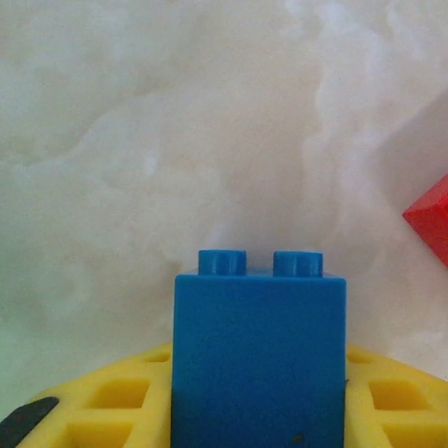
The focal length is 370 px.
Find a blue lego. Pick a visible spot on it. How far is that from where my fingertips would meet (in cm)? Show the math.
Where the fingertips would meet: at (257, 361), depth ≈ 9.4 cm
Blue lego: at (259, 372), depth ≈ 6.6 cm
Ahead = object depth − fingertip depth = 6.6 − 9.4 = -2.8 cm
Right of the fingertips ≈ 0.0 cm
Down from the fingertips ≈ -0.8 cm
Straight-line distance = √(ahead² + right² + down²) = √((-2.8)² + 0.0² + (-0.8)²) = 2.9 cm
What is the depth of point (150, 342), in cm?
9.8
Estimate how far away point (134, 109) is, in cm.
10.1
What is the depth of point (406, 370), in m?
0.07
